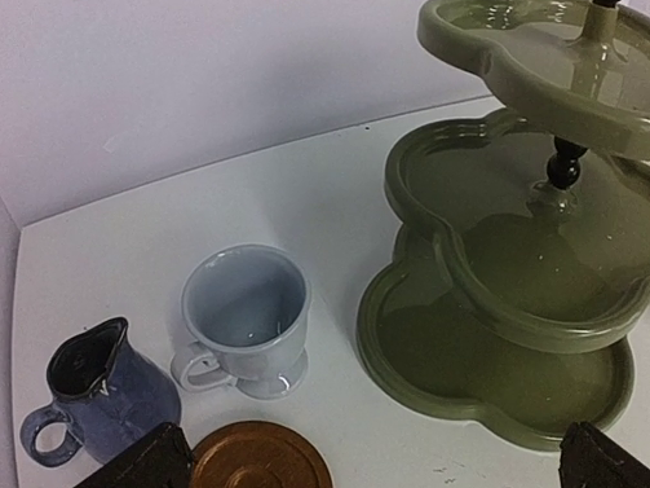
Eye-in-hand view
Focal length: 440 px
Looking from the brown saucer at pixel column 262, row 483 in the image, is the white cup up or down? up
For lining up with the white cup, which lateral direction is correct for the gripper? left
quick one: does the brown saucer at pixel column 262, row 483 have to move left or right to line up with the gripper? right
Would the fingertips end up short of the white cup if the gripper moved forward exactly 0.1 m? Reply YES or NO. YES
